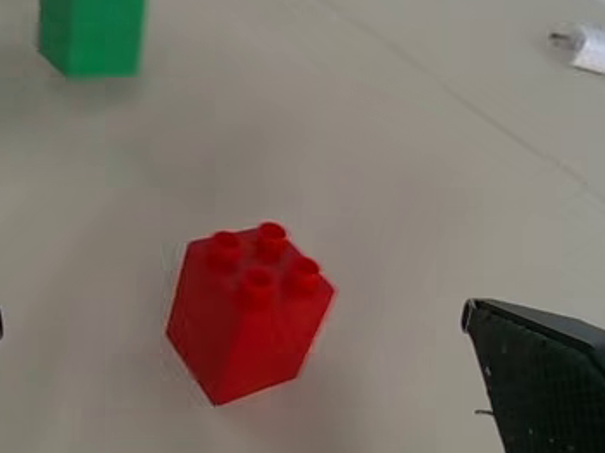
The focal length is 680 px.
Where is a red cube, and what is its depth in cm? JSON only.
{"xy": [252, 300], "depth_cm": 17.4}
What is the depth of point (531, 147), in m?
0.366
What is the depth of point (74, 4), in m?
0.292
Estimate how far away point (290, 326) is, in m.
0.186
